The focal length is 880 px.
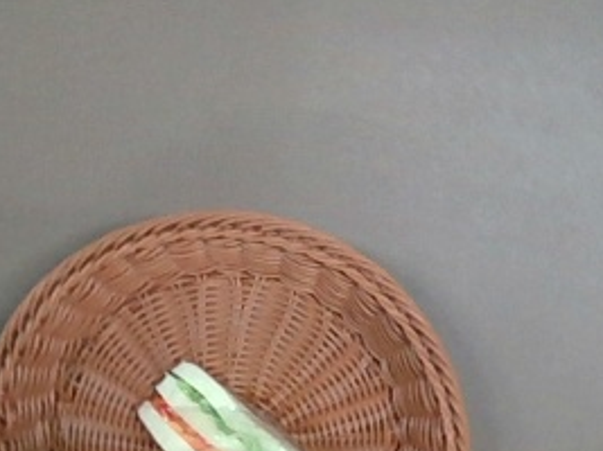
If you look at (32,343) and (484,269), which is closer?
(32,343)

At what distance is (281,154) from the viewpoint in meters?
0.55

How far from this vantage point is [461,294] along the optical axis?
1.826 ft

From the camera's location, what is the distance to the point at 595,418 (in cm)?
56.1

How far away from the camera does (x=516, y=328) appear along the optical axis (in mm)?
558

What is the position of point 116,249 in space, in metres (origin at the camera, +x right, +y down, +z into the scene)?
(-0.105, 0.014, 0.496)

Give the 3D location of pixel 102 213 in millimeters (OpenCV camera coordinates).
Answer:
(-124, -7, 548)

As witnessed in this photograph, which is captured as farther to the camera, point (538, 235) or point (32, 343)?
point (538, 235)

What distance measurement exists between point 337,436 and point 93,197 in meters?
0.21

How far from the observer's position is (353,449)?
0.54 meters

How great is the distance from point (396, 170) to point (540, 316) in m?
0.13

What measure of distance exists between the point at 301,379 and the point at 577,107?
23.8cm

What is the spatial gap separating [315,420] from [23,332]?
184 mm

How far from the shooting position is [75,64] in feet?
1.79

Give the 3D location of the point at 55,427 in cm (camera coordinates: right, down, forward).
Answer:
(-15.5, 12.7, 53.7)

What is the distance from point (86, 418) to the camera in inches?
21.19

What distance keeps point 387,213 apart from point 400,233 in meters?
0.01

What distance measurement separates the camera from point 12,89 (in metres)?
0.55

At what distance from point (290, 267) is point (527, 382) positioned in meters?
0.17

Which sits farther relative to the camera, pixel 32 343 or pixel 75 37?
pixel 75 37

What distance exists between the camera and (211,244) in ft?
1.67
